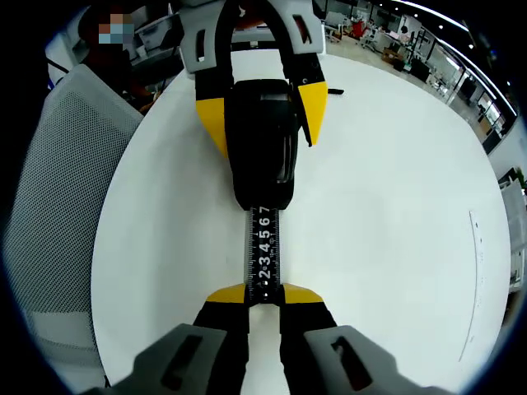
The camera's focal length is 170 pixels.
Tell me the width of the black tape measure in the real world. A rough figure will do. 2 centimeters
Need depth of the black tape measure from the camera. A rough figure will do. 13 centimeters
